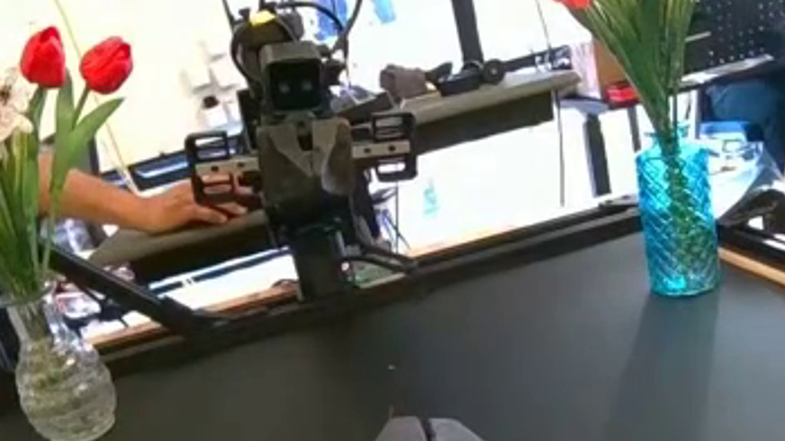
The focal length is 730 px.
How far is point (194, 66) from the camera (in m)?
3.076
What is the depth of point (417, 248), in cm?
84.2
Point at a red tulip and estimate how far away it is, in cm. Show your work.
Position in the image: (41, 64)
Edges: (42, 30), (42, 86)
Size in pixels = 86 − 30 = 56 px
Physical size ≈ 4.1 cm
Depth = focal length × physical size / size in pixels = 730 × 4.1 / 56 = 53.4 cm
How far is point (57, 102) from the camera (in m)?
0.570
